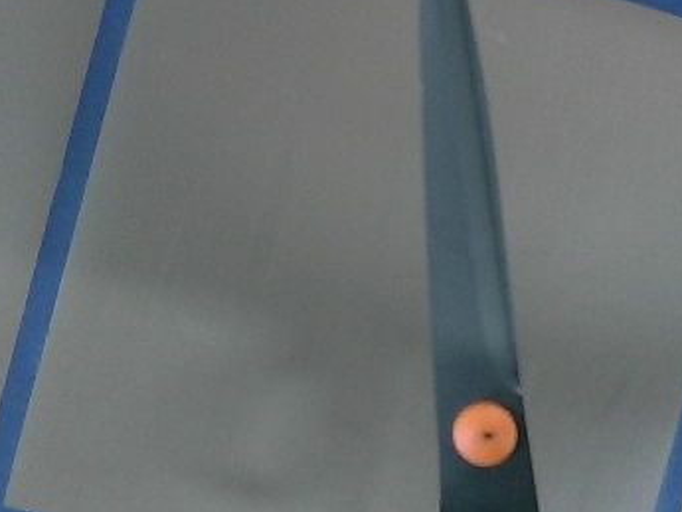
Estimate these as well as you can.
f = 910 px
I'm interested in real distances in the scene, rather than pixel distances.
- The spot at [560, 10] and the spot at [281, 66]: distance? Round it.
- about 10 cm
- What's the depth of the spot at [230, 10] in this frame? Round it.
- about 33 cm
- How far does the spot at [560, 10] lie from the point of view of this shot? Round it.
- about 33 cm
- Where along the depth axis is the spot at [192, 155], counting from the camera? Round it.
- about 33 cm
